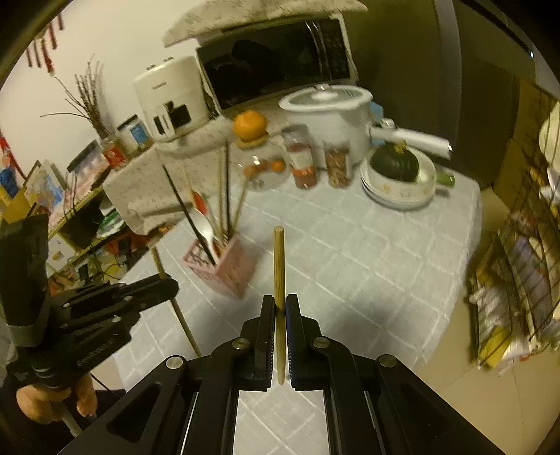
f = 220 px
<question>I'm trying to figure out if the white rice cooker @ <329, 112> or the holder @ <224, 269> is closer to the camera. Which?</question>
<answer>The holder sits closer.</answer>
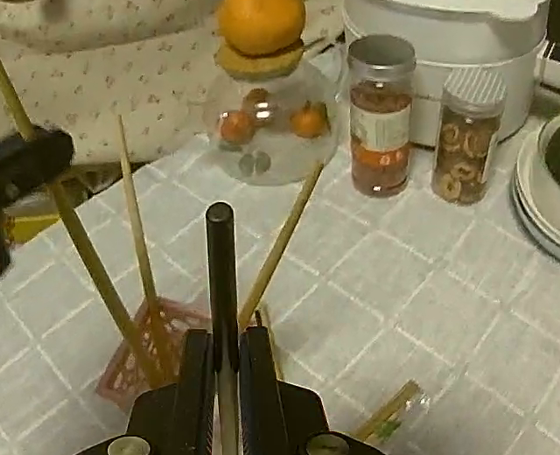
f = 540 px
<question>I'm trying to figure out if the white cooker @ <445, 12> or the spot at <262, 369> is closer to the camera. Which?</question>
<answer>The spot at <262, 369> sits closer.</answer>
